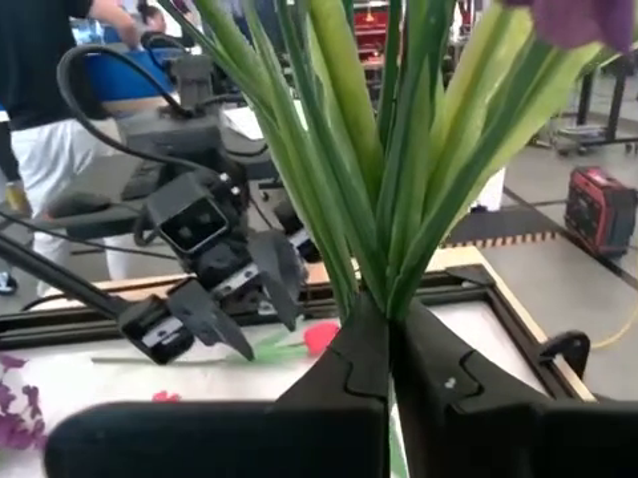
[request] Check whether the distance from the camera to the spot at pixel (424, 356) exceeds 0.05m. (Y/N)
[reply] Y
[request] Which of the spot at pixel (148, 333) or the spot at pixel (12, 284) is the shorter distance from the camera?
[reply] From the camera's viewpoint, the closer of the spot at pixel (148, 333) and the spot at pixel (12, 284) is the spot at pixel (148, 333).
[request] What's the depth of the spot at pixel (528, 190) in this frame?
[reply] The camera is separated from the spot at pixel (528, 190) by 3.14m.
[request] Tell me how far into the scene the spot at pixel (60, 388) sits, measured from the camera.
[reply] The spot at pixel (60, 388) sits 0.55m from the camera.
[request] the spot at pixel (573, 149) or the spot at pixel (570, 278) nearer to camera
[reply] Looking at the spot at pixel (573, 149) and the spot at pixel (570, 278), what sits nearer the lens is the spot at pixel (570, 278).
